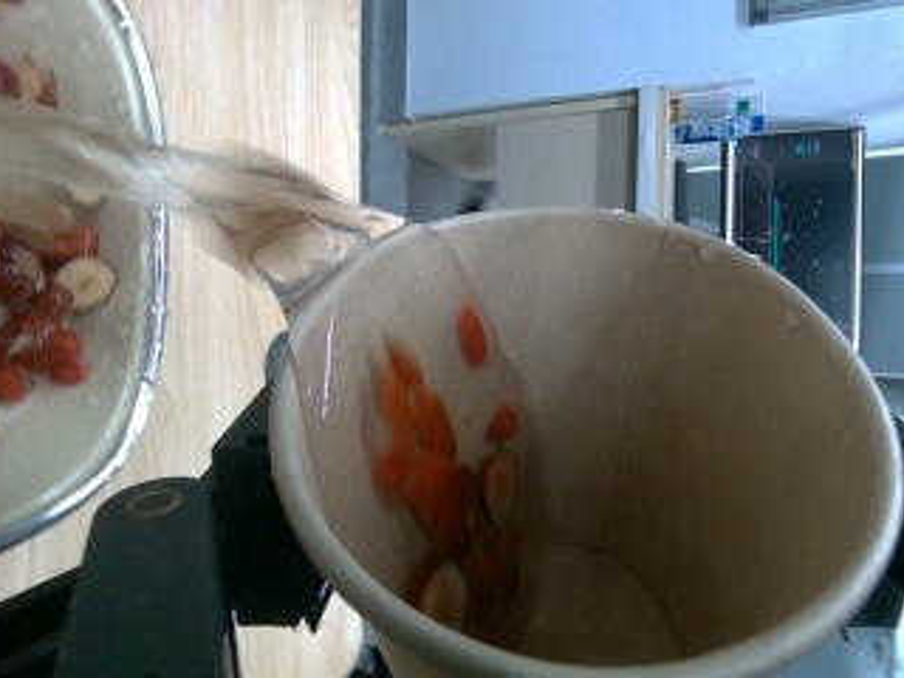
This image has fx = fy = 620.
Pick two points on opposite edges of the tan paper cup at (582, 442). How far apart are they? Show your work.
Physical size ≈ 7.0 cm
Edge pixels: (272, 442), (894, 442)
Size in the image = 894 − 272 = 622 px
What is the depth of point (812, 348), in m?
0.084
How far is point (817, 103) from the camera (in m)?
1.446
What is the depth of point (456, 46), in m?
1.560
